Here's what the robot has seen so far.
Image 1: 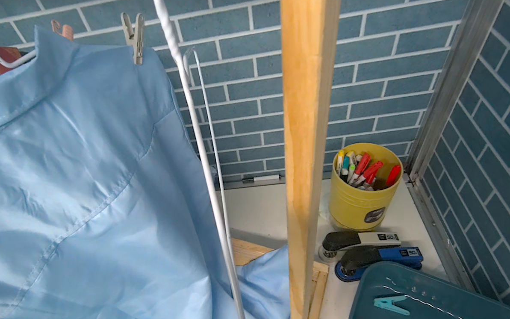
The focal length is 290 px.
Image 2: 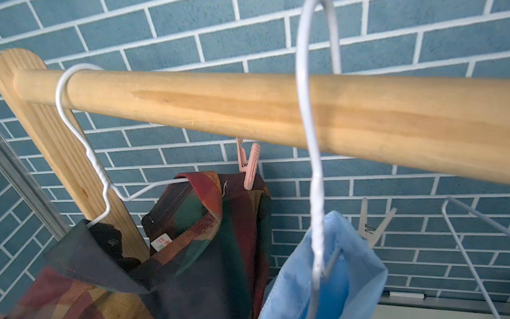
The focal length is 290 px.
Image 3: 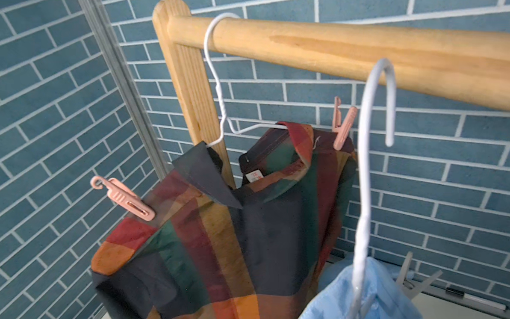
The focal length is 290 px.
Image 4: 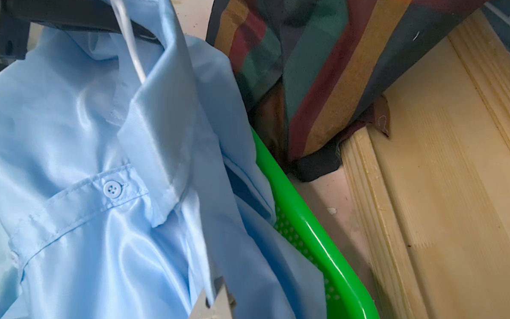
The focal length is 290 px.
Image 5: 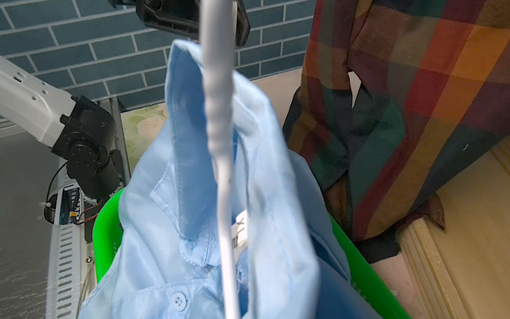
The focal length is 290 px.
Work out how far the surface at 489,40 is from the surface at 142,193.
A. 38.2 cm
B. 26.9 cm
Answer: A
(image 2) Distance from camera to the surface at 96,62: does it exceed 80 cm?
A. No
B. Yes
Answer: A
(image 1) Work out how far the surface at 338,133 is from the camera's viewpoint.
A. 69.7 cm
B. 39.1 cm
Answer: A
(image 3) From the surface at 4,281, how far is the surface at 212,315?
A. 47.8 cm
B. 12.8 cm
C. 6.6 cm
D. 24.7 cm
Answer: A
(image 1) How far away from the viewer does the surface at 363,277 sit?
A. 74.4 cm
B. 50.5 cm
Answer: B
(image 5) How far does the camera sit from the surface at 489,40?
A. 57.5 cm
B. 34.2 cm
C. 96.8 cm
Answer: B
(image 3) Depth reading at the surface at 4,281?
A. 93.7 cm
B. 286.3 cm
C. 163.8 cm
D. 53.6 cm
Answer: D
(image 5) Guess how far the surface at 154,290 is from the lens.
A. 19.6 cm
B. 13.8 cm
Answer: A
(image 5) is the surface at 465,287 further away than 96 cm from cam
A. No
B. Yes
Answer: A
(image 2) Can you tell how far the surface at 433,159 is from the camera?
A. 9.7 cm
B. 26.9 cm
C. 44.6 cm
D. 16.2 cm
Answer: A
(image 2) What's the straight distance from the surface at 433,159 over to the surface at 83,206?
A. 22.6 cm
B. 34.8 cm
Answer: B
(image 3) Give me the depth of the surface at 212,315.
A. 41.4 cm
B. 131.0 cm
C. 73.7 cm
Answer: A
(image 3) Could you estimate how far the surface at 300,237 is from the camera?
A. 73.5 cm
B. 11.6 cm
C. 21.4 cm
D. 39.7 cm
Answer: D
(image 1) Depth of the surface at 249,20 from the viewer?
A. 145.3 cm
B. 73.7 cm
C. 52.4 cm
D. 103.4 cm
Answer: C
